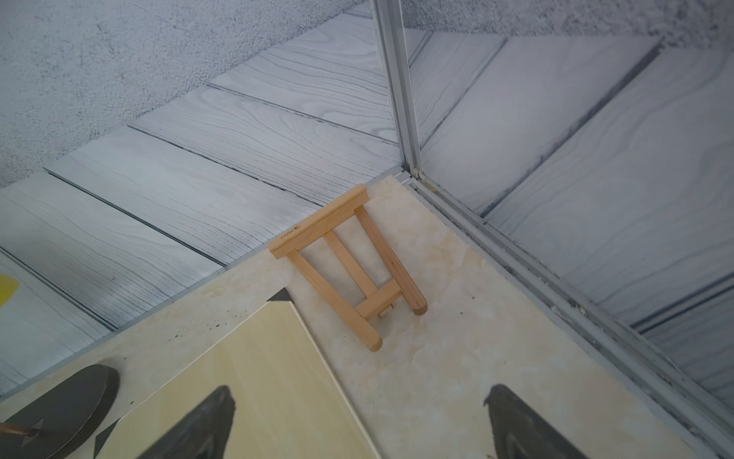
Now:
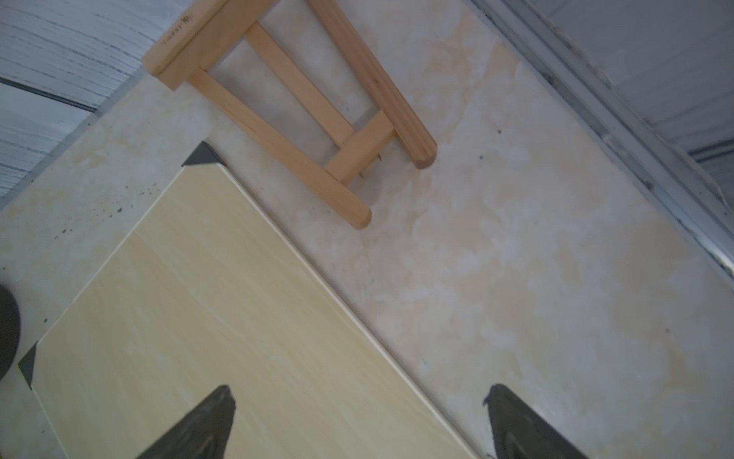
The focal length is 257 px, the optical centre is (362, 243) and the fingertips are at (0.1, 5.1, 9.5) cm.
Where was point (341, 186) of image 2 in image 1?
[364, 321]
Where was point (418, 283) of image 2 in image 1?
[415, 403]
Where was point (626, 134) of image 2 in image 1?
[569, 307]
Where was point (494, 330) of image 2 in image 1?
[478, 455]
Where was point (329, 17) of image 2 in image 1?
[370, 230]
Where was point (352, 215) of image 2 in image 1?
[368, 339]
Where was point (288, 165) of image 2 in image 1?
[333, 305]
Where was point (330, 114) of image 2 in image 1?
[364, 279]
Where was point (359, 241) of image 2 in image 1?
[374, 364]
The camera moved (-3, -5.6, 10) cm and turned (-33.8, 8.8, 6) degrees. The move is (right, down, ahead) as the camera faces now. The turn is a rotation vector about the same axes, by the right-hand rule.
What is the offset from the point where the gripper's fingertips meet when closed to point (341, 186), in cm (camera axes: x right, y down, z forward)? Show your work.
In image 1: (364, 321)
Lens distortion: small, but non-square pixels can throw off triangulation
Estimated depth ~ 19.8 cm
Right of the camera ~ -1.6 cm
Down from the camera ~ -4.1 cm
Offset = (right, down, depth) - fingertips = (-1.6, -4.1, 19.8) - (0.1, 5.1, 9.5) = (-1.7, -9.2, 10.3) cm
Between the fingers? no
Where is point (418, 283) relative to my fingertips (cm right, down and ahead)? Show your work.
In image 1: (415, 403)
Lens distortion: small, but non-square pixels can throw off triangulation
Estimated depth ~ 20.9 cm
Right of the camera ~ 4.6 cm
Down from the camera ~ 3.0 cm
Offset = (right, down, depth) - fingertips = (4.6, 3.0, 20.9) - (0.1, 5.1, 9.5) = (4.5, -2.1, 11.4) cm
Between the fingers? no
